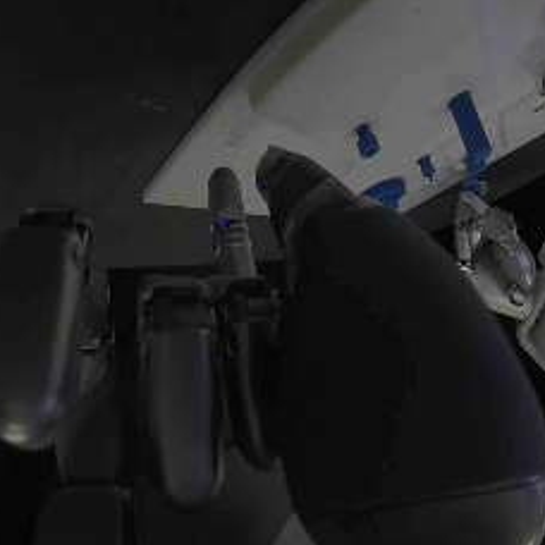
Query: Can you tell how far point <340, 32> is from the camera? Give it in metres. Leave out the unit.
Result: 0.11
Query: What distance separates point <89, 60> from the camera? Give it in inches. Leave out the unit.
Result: 5
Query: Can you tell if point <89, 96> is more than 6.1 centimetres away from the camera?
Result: yes
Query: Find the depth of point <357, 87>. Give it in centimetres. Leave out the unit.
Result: 15
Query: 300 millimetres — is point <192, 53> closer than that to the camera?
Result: yes
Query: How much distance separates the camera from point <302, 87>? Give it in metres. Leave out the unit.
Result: 0.14
